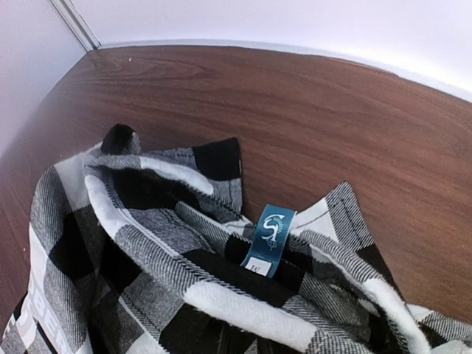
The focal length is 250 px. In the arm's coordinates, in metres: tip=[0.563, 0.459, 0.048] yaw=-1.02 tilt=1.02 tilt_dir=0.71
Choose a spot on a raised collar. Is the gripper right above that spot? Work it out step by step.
Raised collar: pixel (221, 281)
Spot straight below the gripper: (243, 309)
Offset right in the picture: about -0.002 m
Offset up in the picture: about 0.008 m
Picture right, in the arm's axes = (cos(yaw), sin(yaw)) = (cos(-1.02), sin(-1.02)) = (0.523, -0.852)
Picture up, in the arm's axes = (-sin(yaw), cos(yaw)) = (0.852, 0.523)
Move = offset right * picture right + offset up * picture up = -0.002 * (0.523, -0.852) + 0.008 * (0.852, 0.523) = (0.006, 0.006) m
New position = tip + move = (0.563, 0.459) + (0.006, 0.006) = (0.569, 0.465) m
Distance to move = sqrt(0.006^2 + 0.006^2) = 0.008 m
Lined up (within 0.02 m)? 0.008 < 0.02, so yes
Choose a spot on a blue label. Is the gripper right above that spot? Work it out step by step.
Blue label: pixel (270, 237)
Spot straight below the gripper: (243, 309)
Offset right in the picture: about 0.011 m
Offset up in the picture: about 0.033 m
Picture right, in the arm's axes = (cos(yaw), sin(yaw)) = (cos(-1.02), sin(-1.02)) = (0.523, -0.852)
Picture up, in the arm's axes = (-sin(yaw), cos(yaw)) = (0.852, 0.523)
Move = offset right * picture right + offset up * picture up = 0.011 * (0.523, -0.852) + 0.033 * (0.852, 0.523) = (0.034, 0.008) m
New position = tip + move = (0.563, 0.459) + (0.034, 0.008) = (0.597, 0.467) m
Distance to move = sqrt(0.034^2 + 0.008^2) = 0.035 m
Lined up (within 0.02 m)? 0.035 >= 0.02, so no
